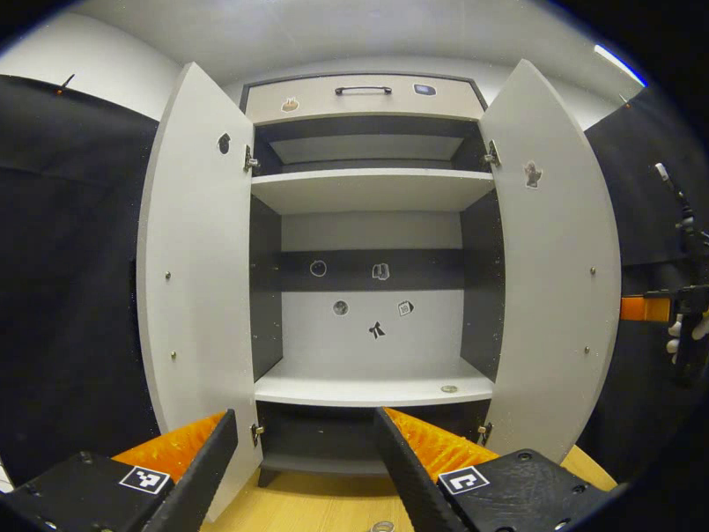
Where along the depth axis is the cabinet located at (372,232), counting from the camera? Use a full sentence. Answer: Along the camera's viewing axis, the cabinet located at (372,232) is 0.723 m out.
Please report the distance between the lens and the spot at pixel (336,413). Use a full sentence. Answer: The z-distance from the camera to the spot at pixel (336,413) is 0.690 m.
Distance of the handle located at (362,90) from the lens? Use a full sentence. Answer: The camera is separated from the handle located at (362,90) by 0.469 m.
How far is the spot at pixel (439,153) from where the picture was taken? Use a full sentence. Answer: Looking through the camera, the spot at pixel (439,153) is about 0.659 m away.
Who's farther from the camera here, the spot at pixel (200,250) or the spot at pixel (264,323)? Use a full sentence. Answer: Of the spot at pixel (200,250) and the spot at pixel (264,323), the more distant from the viewpoint is the spot at pixel (264,323).
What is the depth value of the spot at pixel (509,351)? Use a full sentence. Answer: Seen from the camera, the spot at pixel (509,351) lies at a depth of 0.422 m.
